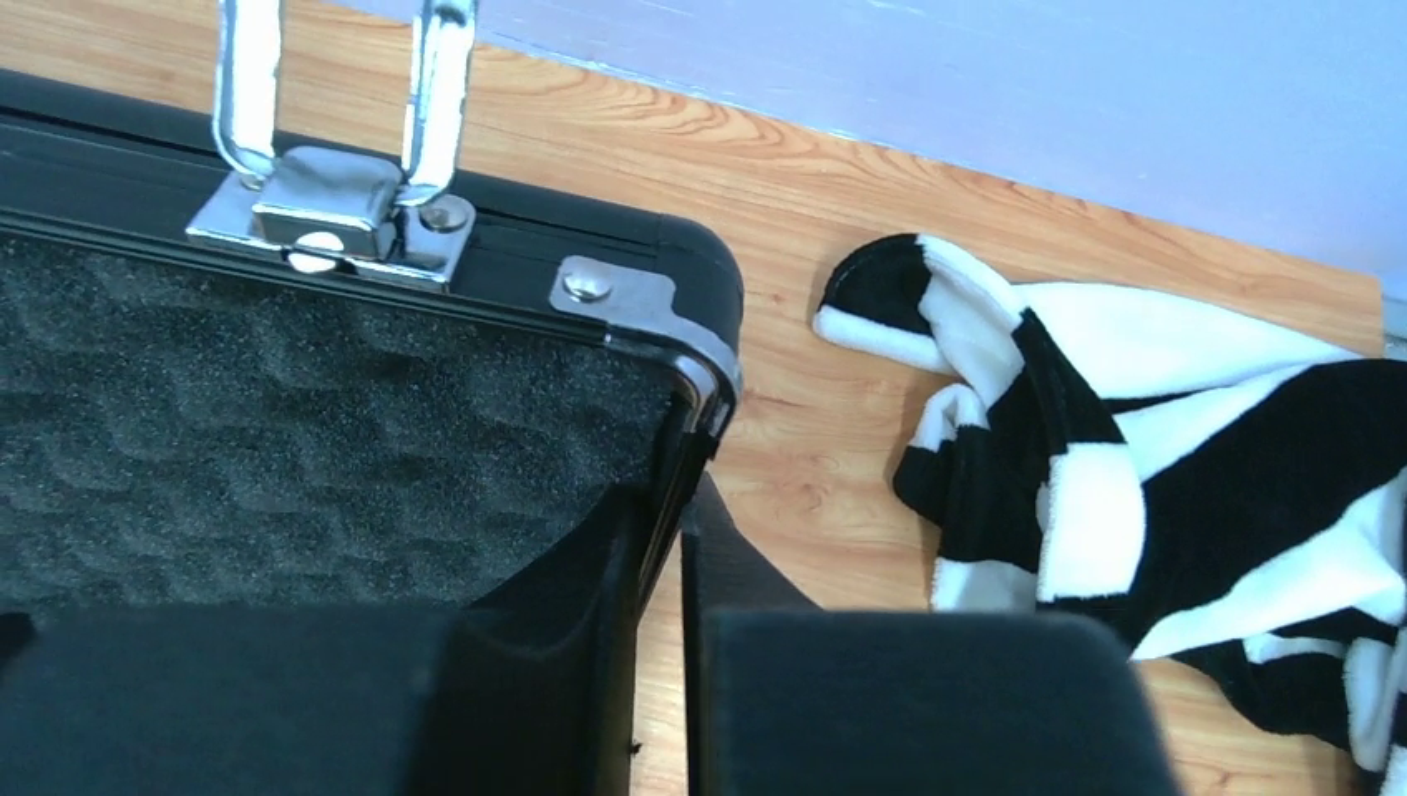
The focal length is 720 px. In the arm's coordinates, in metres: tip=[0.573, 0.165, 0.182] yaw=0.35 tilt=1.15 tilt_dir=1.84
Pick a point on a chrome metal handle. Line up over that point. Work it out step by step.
Chrome metal handle: at (251, 48)
Spot straight below the gripper: (668, 487)
Gap right in the picture: about -0.061 m
Gap up in the picture: about 0.043 m
Picture right, in the arm's axes = (cos(yaw), sin(yaw)) = (cos(0.35), sin(0.35)) = (0.939, 0.343)
Picture up, in the arm's axes = (-sin(yaw), cos(yaw)) = (-0.343, 0.939)
Move = gap right * picture right + gap up * picture up = -0.061 * (0.939, 0.343) + 0.043 * (-0.343, 0.939) = (-0.072, 0.019) m
New position = tip + move = (0.573, 0.165) + (-0.072, 0.019) = (0.501, 0.184) m
Distance to move = sqrt((-0.072)^2 + 0.019^2) = 0.074 m
Already lined up (within 0.02 m)? 0.074 >= 0.02, so no
